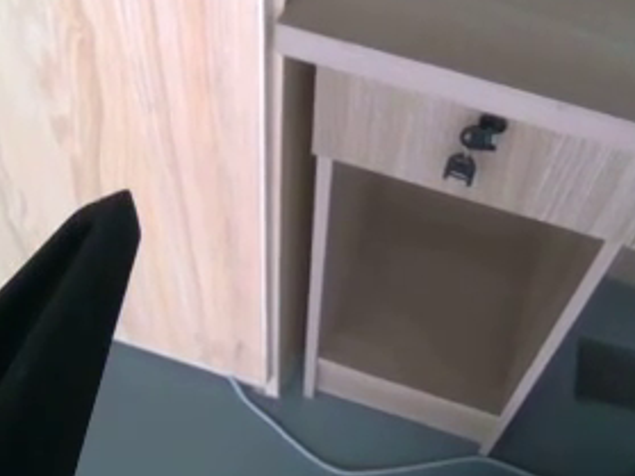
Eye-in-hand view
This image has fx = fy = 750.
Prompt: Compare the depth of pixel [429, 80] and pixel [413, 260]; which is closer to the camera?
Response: pixel [429, 80]

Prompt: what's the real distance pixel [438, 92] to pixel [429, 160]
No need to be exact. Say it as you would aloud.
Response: three inches

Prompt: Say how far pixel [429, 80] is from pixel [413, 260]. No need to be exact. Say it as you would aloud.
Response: twenty-three inches

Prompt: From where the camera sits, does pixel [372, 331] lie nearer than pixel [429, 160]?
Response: no

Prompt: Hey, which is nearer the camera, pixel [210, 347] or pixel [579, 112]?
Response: pixel [579, 112]

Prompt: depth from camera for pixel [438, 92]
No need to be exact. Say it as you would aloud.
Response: twenty-two inches

